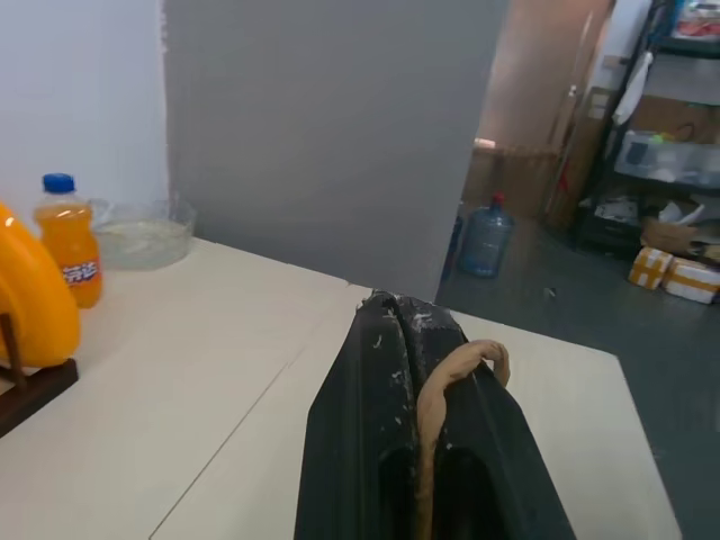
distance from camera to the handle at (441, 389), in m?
0.065 meters.
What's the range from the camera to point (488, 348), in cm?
7.9 centimeters.
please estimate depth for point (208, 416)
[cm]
41.6 centimeters.
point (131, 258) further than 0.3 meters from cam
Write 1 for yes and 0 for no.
1
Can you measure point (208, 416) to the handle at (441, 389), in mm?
401 millimeters.
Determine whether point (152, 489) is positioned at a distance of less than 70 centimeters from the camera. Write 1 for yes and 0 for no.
1
